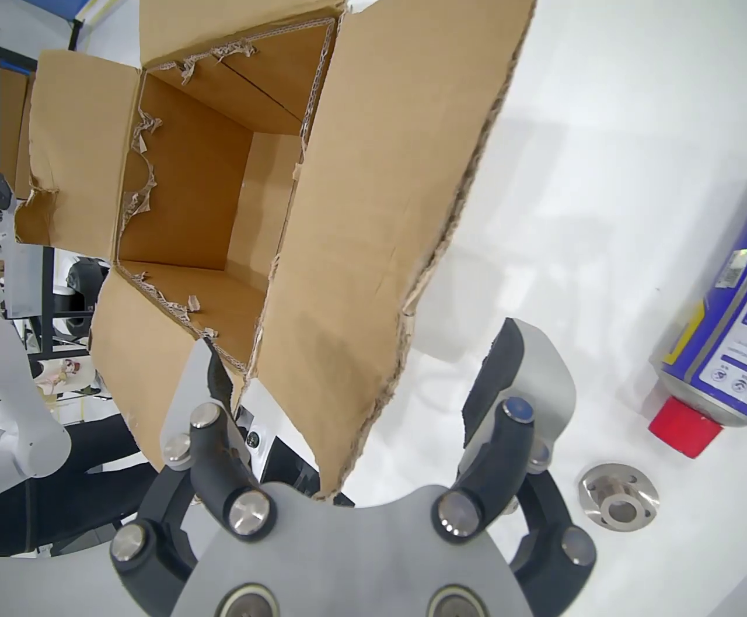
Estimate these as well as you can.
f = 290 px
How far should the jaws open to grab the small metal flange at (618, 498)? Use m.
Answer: approximately 0.055 m
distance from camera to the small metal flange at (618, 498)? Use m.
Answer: approximately 0.199 m
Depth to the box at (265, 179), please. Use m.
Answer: approximately 0.418 m
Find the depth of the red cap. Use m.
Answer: approximately 0.173 m
